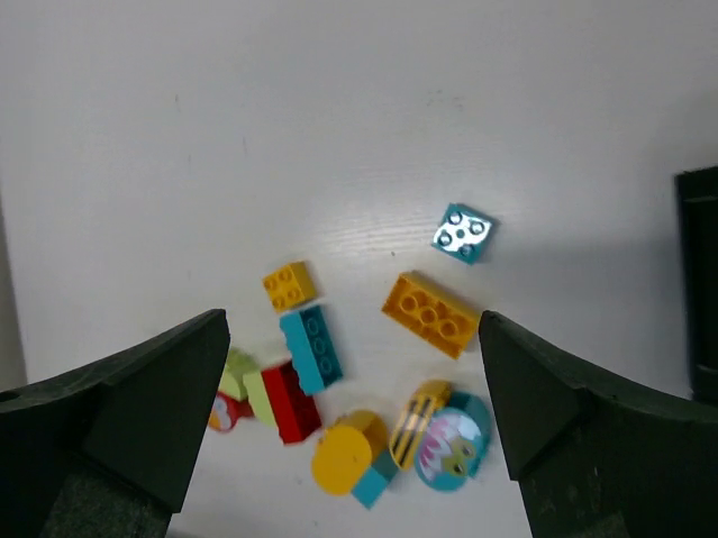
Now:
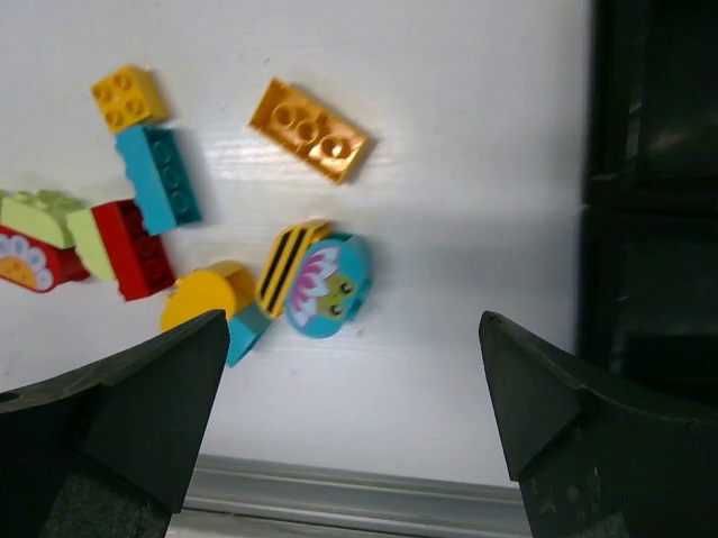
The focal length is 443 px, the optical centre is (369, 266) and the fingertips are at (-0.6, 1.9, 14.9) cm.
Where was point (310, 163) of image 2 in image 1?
[431, 341]
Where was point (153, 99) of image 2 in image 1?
[306, 284]
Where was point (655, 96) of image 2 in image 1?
out of view
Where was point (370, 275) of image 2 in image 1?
[488, 432]
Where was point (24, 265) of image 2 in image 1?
[212, 411]
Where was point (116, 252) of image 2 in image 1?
[277, 404]
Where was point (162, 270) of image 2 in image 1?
[312, 417]
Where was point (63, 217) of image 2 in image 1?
[240, 376]
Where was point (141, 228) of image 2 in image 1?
[297, 386]
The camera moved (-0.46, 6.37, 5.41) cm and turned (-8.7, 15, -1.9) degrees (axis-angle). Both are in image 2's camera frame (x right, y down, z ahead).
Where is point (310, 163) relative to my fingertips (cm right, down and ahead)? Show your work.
Match in image 1: (431, 341)
Lens distortion: small
With the camera's turn undone = (431, 341) rotated by (8.7, -15, 1.9) degrees = (313, 273)
Parallax in y = 273 − 163 = 110 px
Pixels from centre = 273 − 266 = 7 px
Depth = (focal length × move down − pixels from centre × move ahead) ÷ parallax = (443 × 6.37 − 7 × 5.41) ÷ 110 = (2821.91 − 37.87) ÷ 110 = 2784.04 ÷ 110 = 25.3 cm
Right of the camera = (x − centre x) × depth ÷ focal length = (310 − 369) × 25.3 ÷ 443 = -3.4 cm
Down from the camera = (y − centre y) × depth ÷ focal length = (163 − 266) × 25.3 ÷ 443 = -5.9 cm
From the fingertips = (right, down, depth) − fingertips = (-3.4, -5.9, 25.3) − (-0.6, 1.9, 14.9) = (-2.8, -7.8, 10.4) cm
Is that point where the fingertips would close? no
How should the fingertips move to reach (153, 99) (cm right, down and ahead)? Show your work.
Match in image 1: (306, 284)
Lens distortion: small
With the camera's turn undone = (306, 284) rotated by (8.7, -15, 1.9) degrees = (180, 211)
Parallax in y = 211 − 99 = 112 px
Pixels from centre = 211 − 266 = -55 px
Depth = (focal length × move down − pixels from centre × move ahead) ÷ parallax = (443 × 6.37 − (-55) × 5.41) ÷ 112 = (2821.91 − (-297.55)) ÷ 112 = 3119.46 ÷ 112 = 27.9 cm
Right of the camera ≈ -13.8 cm
Down from the camera ≈ -10.7 cm
From the fingertips = (right, down, depth) − fingertips = (-13.8, -10.7, 27.9) − (-0.6, 1.9, 14.9) = (-13.2, -12.6, 13.0) cm
Is that point where the fingertips would close? no
